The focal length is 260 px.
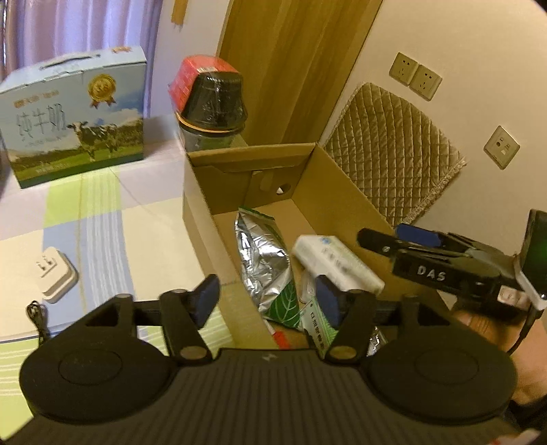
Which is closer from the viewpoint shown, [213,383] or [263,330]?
[213,383]

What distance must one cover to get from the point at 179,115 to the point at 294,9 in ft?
1.361

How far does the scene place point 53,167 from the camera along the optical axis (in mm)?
326

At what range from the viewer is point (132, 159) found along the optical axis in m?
0.425

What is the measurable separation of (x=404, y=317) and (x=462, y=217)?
732 millimetres

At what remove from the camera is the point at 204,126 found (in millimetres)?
405

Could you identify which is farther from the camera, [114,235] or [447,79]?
[447,79]

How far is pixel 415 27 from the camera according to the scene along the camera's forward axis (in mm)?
512

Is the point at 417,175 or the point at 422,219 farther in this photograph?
the point at 422,219

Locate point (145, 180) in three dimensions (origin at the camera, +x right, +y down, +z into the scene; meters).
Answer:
(-0.218, -0.066, 0.413)

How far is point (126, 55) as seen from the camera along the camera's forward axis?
303mm

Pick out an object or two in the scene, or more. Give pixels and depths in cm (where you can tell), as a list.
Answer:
- black noodle bowl (214,99): 38.2 cm
- white packet (337,264): 33.3 cm
- open cardboard box (251,156): 34.0 cm
- green-and-white carton (320,325)
- white plug adapter (55,274): 23.4 cm
- silver foil pouch (263,264): 32.8 cm

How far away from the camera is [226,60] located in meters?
0.529

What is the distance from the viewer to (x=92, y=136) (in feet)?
1.111

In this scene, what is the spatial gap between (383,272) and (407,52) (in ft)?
2.243

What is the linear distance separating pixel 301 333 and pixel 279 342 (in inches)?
2.61

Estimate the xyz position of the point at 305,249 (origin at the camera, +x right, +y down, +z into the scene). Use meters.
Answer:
(0.051, 0.044, 0.357)

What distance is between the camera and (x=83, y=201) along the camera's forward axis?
0.343 m
